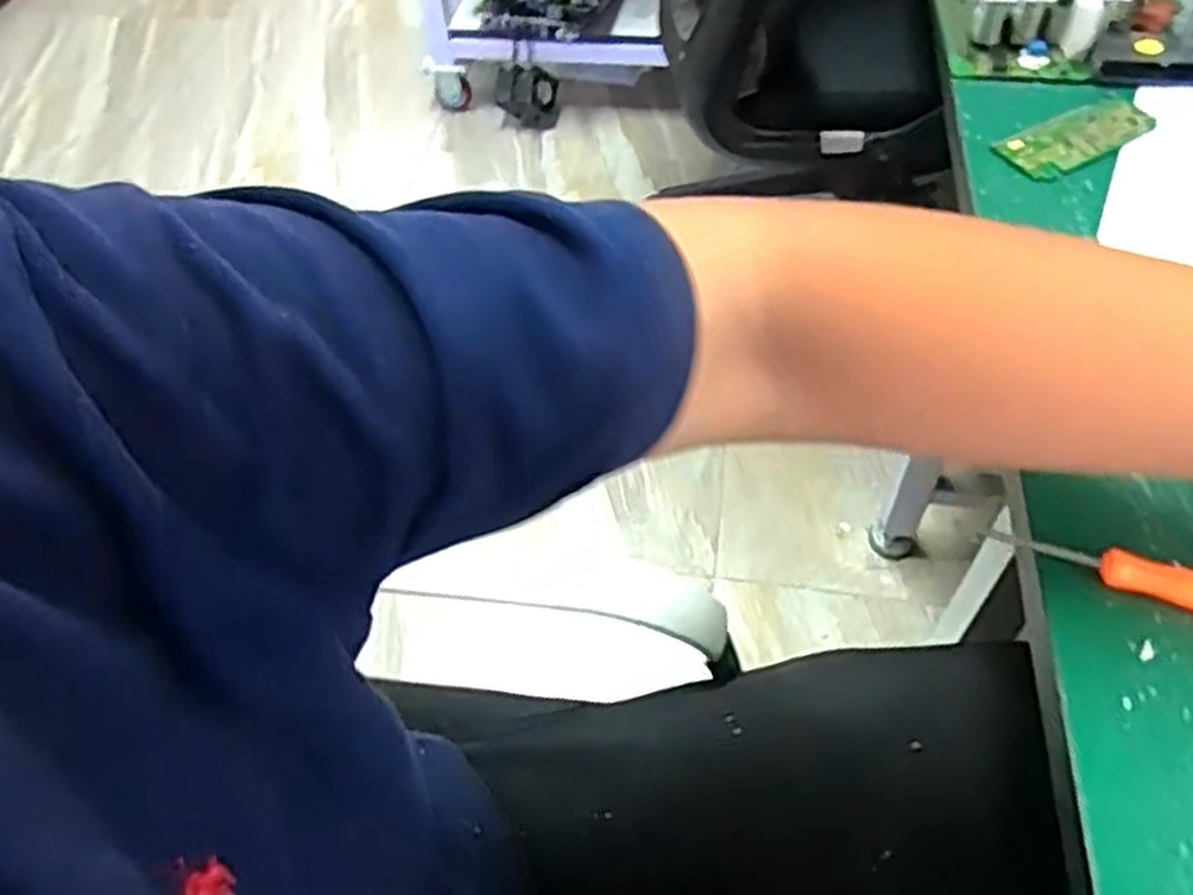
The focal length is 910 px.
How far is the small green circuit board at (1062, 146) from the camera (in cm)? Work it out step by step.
Edges: (1010, 167), (1141, 110)
True span ≈ 7.5 cm
Apparent span = √((1141 - 1010)² + (167 - 110)²) = 143 px
Depth = focal length · true span / apparent span = 910 · 7.5 / 143 = 47.7 cm
